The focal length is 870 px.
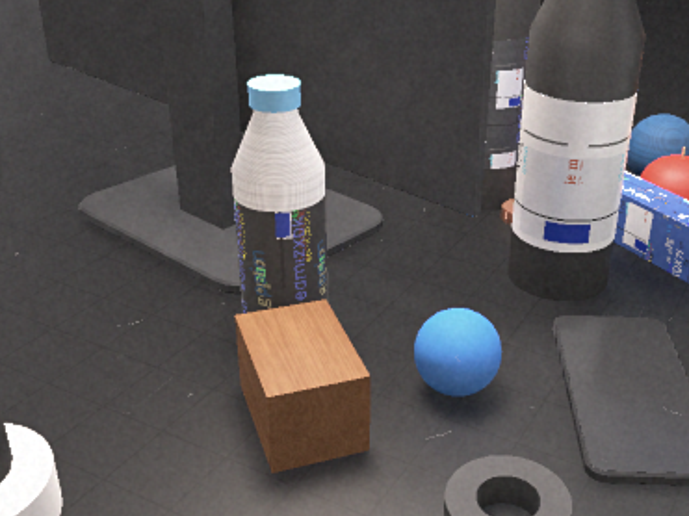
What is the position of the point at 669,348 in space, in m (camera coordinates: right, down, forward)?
(0.212, 0.059, 0.556)

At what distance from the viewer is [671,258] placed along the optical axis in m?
0.65

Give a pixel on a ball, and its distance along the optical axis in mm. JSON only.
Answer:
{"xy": [660, 141], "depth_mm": 763}

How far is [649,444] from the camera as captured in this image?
1.555ft

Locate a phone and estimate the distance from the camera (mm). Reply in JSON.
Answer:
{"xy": [634, 403], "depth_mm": 506}

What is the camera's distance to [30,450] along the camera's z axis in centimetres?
44.3

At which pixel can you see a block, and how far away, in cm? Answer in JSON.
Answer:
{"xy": [303, 385], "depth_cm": 45.8}

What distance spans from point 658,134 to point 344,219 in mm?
296

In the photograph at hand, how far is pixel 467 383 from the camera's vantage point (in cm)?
50.3

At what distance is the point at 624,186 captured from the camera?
692 mm

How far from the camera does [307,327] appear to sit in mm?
507

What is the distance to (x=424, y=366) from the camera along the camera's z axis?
51.1 centimetres

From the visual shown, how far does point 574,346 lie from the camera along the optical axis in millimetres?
560

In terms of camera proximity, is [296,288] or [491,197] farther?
[491,197]

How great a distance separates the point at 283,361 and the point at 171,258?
0.735 ft

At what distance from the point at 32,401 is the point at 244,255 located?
151 mm

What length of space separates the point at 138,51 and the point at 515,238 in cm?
35.6

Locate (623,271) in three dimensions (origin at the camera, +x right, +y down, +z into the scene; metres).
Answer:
(0.216, 0.011, 0.661)
